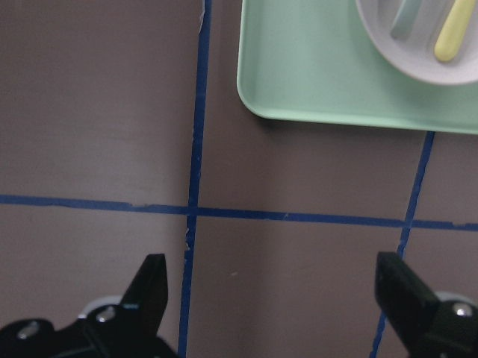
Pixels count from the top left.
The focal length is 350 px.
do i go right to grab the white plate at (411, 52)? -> yes
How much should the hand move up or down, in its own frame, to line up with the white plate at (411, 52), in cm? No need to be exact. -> up: 12 cm
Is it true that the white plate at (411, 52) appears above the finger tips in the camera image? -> yes
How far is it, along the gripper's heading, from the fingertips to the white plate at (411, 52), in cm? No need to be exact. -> 22 cm
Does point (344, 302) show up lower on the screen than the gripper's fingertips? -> yes
